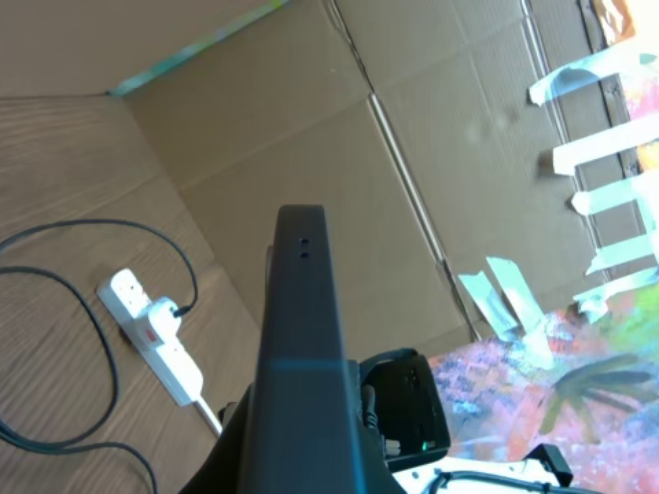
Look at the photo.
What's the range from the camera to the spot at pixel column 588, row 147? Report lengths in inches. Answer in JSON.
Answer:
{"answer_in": 35.3}
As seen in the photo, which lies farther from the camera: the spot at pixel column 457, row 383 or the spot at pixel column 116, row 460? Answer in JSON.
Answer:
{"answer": "spot at pixel column 457, row 383"}
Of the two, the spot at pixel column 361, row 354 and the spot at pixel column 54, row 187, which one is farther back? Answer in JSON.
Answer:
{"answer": "spot at pixel column 361, row 354"}
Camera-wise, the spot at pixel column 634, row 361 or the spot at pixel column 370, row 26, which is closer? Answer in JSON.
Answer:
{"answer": "spot at pixel column 370, row 26"}
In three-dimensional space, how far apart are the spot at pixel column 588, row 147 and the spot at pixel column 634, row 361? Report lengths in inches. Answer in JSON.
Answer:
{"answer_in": 21.0}
